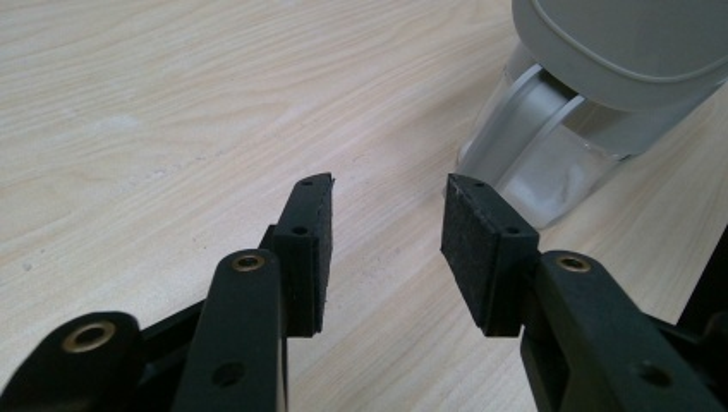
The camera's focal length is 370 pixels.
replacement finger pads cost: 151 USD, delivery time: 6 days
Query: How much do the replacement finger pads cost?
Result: The replacement finger pads cost 151 USD.
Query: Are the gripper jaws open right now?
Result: Yes, they're open.
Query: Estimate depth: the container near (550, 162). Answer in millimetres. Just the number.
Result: 170
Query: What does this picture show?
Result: A black gripper over a light wood-grain surface, with a grey and clear container near its right finger.
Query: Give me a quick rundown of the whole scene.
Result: A black two-finger gripper reaches in from the bottom of the frame over a pale wood-grain surface. A container with a grey top and a clear lower part is at the upper right. The rest of the surface in view is mostly bare.
